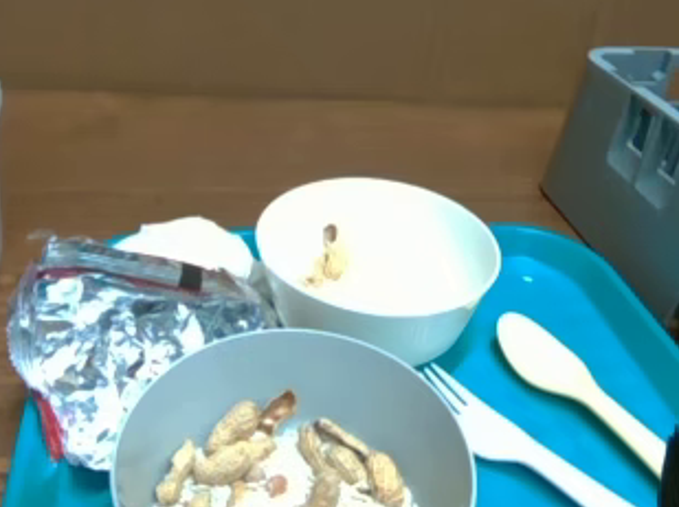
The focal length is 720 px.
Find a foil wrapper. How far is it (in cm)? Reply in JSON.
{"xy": [115, 312], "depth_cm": 29.0}
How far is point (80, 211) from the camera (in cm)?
44.0
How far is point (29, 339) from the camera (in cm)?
29.0
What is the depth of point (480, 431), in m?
0.303
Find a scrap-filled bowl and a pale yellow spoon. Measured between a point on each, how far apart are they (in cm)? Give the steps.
Scrap-filled bowl: at (354, 385), depth ~ 28.5 cm
Pale yellow spoon: at (539, 358), depth ~ 34.0 cm
Difference in the image plane ~ 9.0 cm
Depth difference = 34.0 - 28.5 = 5.5 cm
Total distance = sqrt(difference in the image plane**2 + depth difference**2) = sqrt(9.0**2 + 5.5**2) = 10.5 cm
